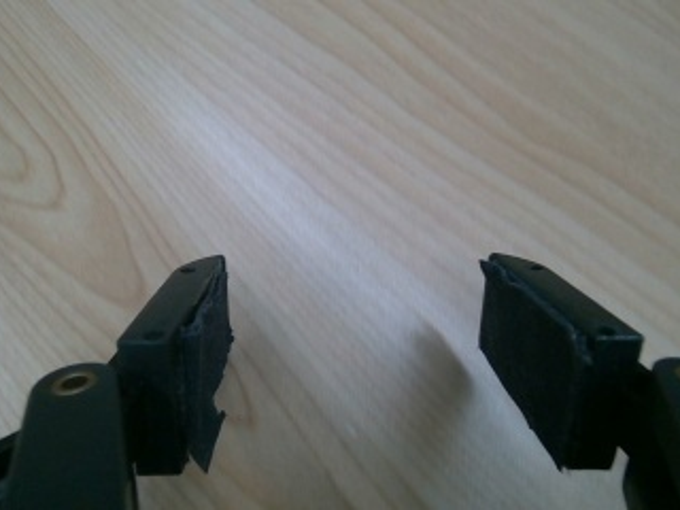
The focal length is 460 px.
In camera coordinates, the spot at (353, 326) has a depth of 12.4 centimetres.
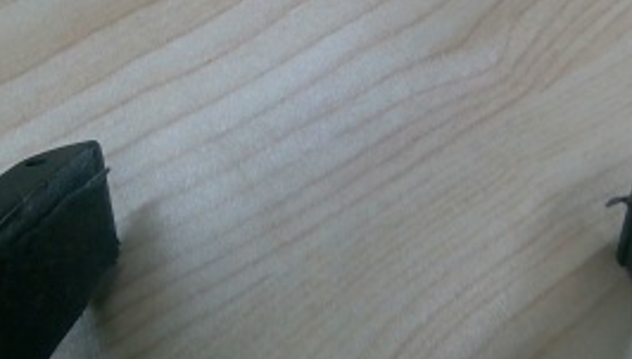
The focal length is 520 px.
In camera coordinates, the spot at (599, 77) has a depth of 11.3 centimetres.
